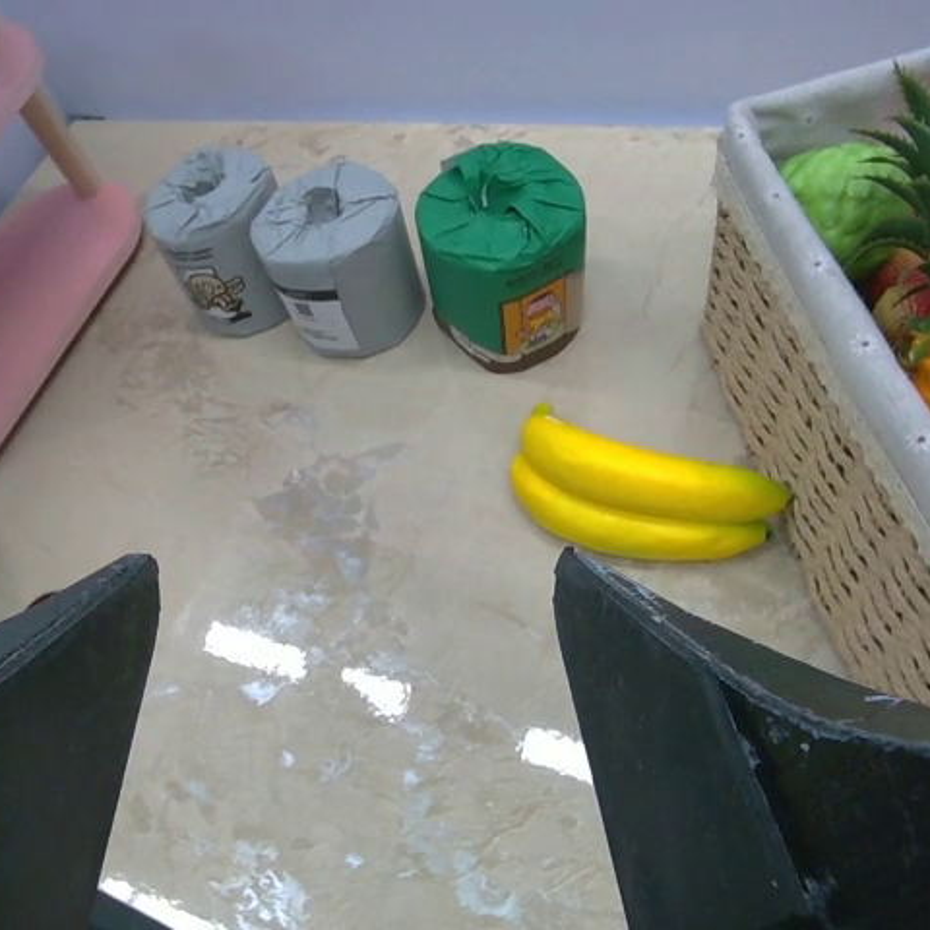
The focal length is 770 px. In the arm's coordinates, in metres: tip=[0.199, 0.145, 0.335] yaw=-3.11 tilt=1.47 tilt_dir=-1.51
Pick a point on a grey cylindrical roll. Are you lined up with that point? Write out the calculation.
Grey cylindrical roll: at (330, 237)
Where the gripper would land if lowered vertically: (516, 832)
Gap right in the picture: about -0.075 m
Gap up in the picture: about 0.363 m
Picture right, in the arm's axes = (cos(yaw), sin(yaw)) = (cos(-3.11), sin(-3.11)) = (-1.000, -0.032)
Picture up, in the arm's axes = (-sin(yaw), cos(yaw)) = (0.032, -1.000)
Move = gap right * picture right + gap up * picture up = -0.075 * (-1.000, -0.032) + 0.363 * (0.032, -1.000) = (0.087, -0.361) m
New position = tip + move = (0.199, 0.145) + (0.087, -0.361) = (0.286, -0.216) m
Distance to move = sqrt(0.087^2 + (-0.361)^2) = 0.371 m
Lined up (within 0.02 m)? 0.371 >= 0.02, so no
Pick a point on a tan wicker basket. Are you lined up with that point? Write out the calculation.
Tan wicker basket: at (837, 425)
Where the gripper would land if lowered vertically: (516, 832)
Gap right in the picture: about 0.176 m
Gap up in the picture: about 0.145 m
Picture right, in the arm's axes = (cos(yaw), sin(yaw)) = (cos(-3.11), sin(-3.11)) = (-1.000, -0.032)
Picture up, in the arm's axes = (-sin(yaw), cos(yaw)) = (0.032, -1.000)
Move = gap right * picture right + gap up * picture up = 0.176 * (-1.000, -0.032) + 0.145 * (0.032, -1.000) = (-0.171, -0.151) m
New position = tip + move = (0.199, 0.145) + (-0.171, -0.151) = (0.028, -0.006) m
Distance to move = sqrt((-0.171)^2 + (-0.151)^2) = 0.228 m
Lined up (within 0.02 m)? 0.228 >= 0.02, so no
